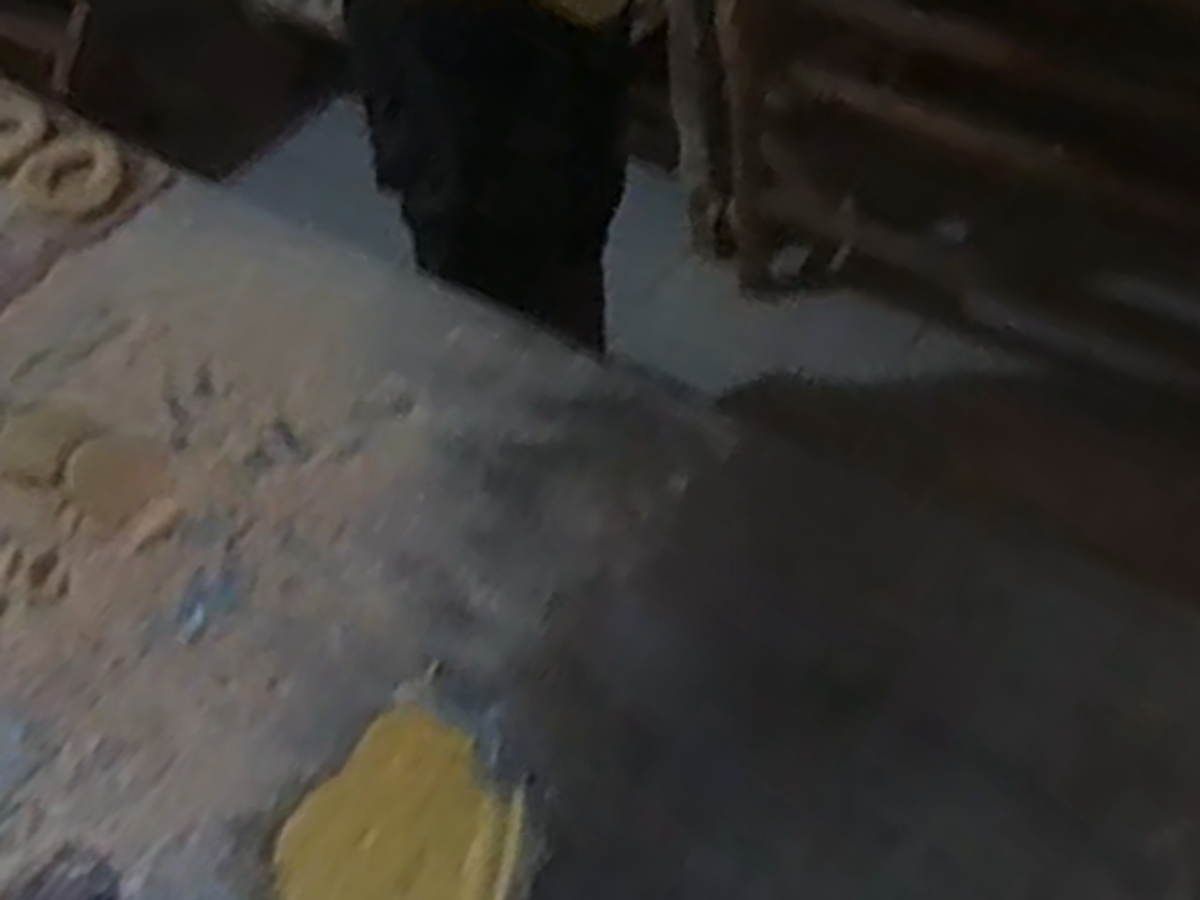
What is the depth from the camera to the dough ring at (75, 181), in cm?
100.7
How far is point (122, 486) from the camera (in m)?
0.819
